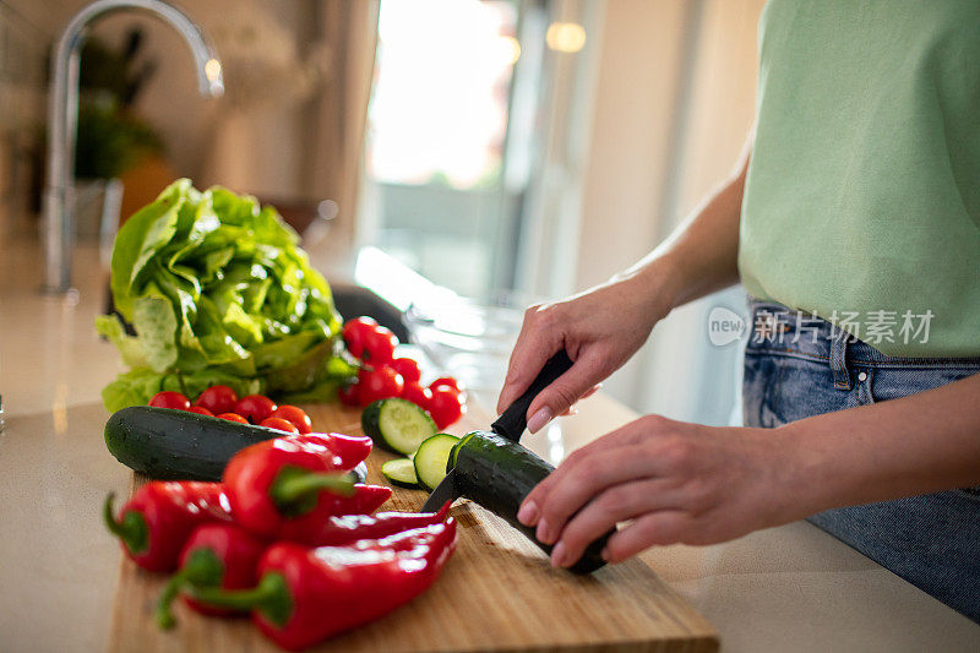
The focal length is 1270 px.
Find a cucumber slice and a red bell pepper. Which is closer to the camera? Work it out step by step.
Cucumber slice: pixel (397, 425), depth ≈ 90.1 cm
Red bell pepper: pixel (245, 550), depth ≈ 62.6 cm
Depths: 62.6 < 90.1
Answer: red bell pepper
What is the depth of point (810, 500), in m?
0.678
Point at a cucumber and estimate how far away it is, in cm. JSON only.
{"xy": [181, 442], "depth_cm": 78.8}
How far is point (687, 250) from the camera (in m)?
0.965
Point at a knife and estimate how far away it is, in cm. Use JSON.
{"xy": [505, 425], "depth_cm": 80.8}
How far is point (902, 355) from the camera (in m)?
0.819
